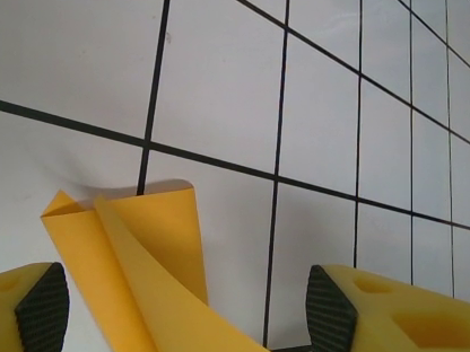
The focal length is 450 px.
Distance, please: fingertips to the orange-yellow paper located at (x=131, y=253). I need it in millimeters.
Answer:
91
